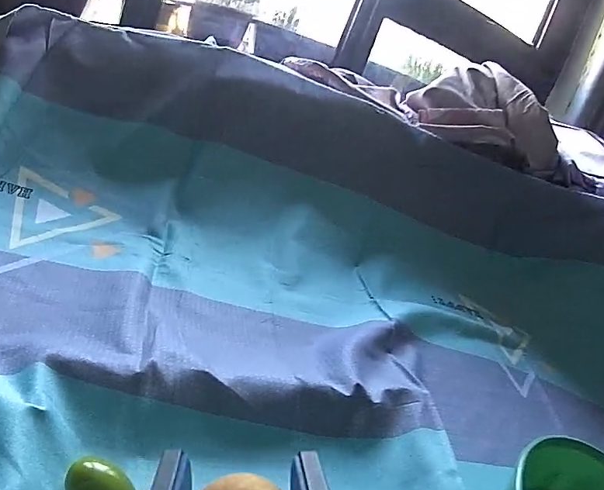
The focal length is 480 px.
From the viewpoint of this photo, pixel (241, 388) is 31.3 cm away.
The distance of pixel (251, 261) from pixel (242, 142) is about 18.0 cm.
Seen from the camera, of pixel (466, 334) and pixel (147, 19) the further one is pixel (147, 19).
